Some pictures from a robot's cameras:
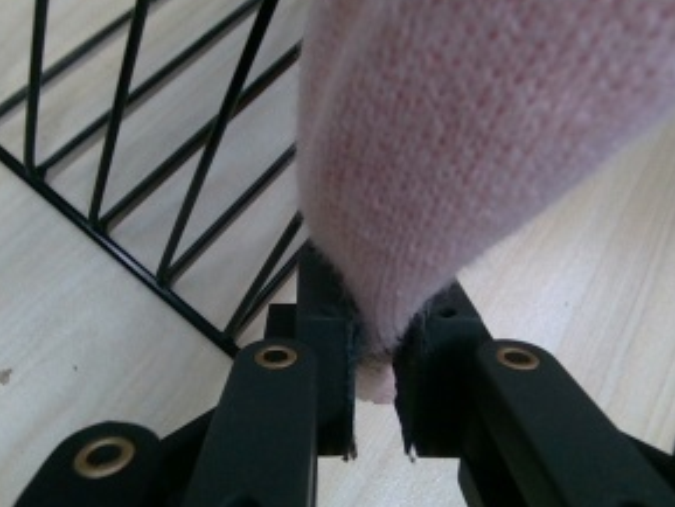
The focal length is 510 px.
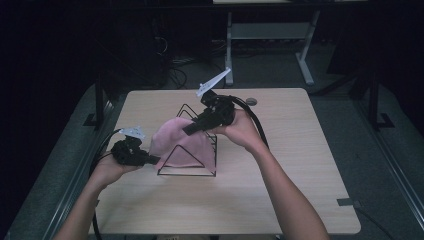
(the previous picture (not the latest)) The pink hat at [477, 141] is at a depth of 6.5 centimetres.
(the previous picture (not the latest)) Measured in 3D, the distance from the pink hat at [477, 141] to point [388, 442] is 14.5 centimetres.
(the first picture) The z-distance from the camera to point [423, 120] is 6.6 centimetres.
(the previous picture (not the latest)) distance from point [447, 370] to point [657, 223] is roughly 21.3 centimetres
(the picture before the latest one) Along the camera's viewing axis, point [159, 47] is 21.7 centimetres out.
